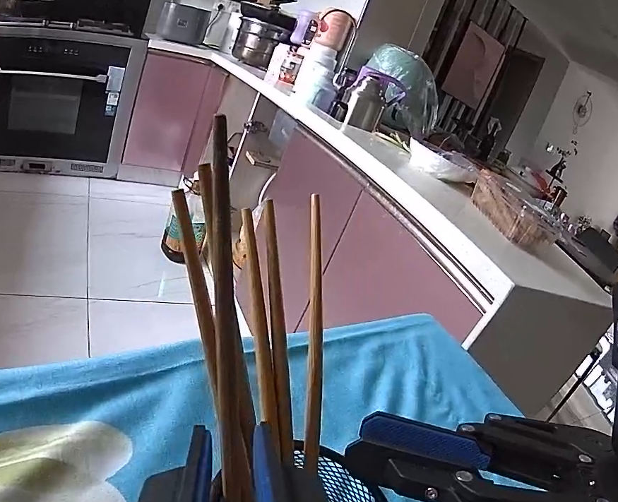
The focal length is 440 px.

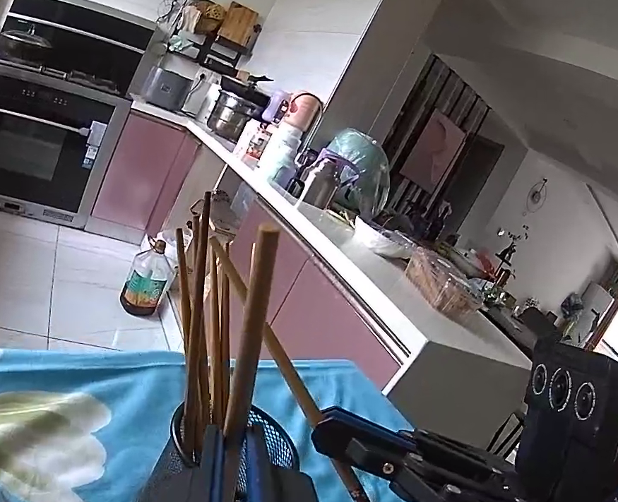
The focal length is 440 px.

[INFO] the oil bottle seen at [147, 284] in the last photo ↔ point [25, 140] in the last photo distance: 106 centimetres.
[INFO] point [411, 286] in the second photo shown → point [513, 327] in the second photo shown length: 154 centimetres.
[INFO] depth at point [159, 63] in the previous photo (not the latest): 192 centimetres.
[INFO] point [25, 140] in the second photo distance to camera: 185 centimetres.
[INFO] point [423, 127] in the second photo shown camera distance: 373 centimetres.
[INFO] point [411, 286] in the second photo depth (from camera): 107 centimetres.
